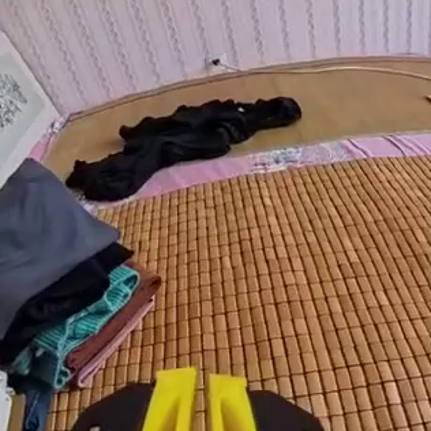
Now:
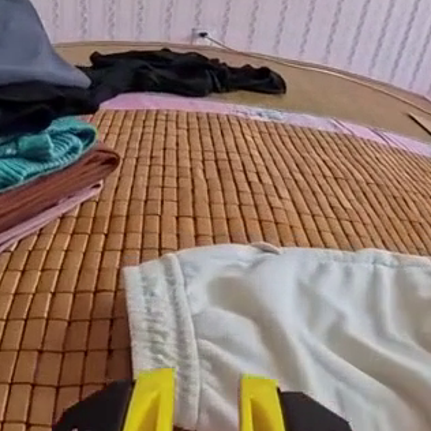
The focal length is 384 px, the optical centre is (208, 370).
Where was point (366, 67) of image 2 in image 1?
[381, 46]
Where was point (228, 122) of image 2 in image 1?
[248, 184]
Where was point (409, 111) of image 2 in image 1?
[428, 90]
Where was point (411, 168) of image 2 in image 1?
[424, 180]
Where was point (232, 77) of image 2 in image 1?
[248, 119]
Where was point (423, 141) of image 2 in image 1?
out of view
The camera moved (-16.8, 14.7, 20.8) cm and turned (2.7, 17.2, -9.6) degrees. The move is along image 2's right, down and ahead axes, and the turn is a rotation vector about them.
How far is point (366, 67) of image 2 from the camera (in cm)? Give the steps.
In image 1: (381, 46)
Lens distortion: too large to triangulate
Depth ≈ 165.2 cm
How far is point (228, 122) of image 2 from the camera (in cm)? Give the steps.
In image 1: (248, 184)
Lens distortion: too large to triangulate
Depth ≈ 88.0 cm
